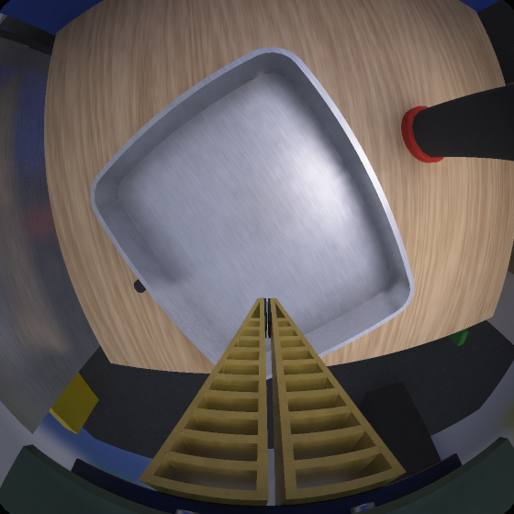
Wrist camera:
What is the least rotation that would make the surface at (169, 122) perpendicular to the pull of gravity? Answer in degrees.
90
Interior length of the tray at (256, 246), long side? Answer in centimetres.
37
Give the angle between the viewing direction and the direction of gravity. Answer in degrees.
20
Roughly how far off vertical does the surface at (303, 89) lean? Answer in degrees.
0
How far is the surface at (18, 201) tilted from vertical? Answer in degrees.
0
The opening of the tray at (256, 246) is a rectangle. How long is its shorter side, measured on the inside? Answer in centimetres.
30
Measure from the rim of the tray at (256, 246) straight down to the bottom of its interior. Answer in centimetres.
6
